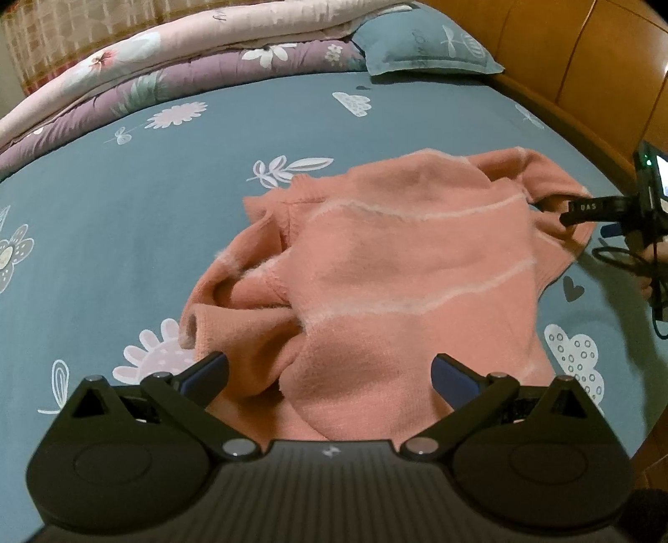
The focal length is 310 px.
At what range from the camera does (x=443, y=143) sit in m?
0.477

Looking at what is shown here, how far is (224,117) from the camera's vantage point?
1.780 ft

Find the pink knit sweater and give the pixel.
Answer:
(400,284)

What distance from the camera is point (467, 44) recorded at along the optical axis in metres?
0.628

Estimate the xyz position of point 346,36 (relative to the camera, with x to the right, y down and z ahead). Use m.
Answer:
(0.046, -0.702, 0.689)

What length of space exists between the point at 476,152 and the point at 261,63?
1.914 ft

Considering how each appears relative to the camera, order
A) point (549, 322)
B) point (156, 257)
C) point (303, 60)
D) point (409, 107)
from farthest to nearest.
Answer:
point (303, 60) → point (409, 107) → point (156, 257) → point (549, 322)

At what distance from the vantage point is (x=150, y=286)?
295mm

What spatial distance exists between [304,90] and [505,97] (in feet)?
1.911

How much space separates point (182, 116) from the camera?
1.844ft

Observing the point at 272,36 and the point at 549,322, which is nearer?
the point at 549,322

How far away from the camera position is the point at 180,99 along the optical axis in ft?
2.096

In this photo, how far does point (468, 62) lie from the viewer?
2.142 feet

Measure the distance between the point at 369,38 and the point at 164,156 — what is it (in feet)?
2.037

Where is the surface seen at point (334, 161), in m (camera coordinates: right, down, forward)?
(0.006, -0.172, 0.429)

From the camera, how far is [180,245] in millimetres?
330

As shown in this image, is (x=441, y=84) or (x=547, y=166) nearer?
(x=547, y=166)

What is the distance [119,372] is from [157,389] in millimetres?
220

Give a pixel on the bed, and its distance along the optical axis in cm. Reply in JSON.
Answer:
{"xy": [125, 200], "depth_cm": 38.6}
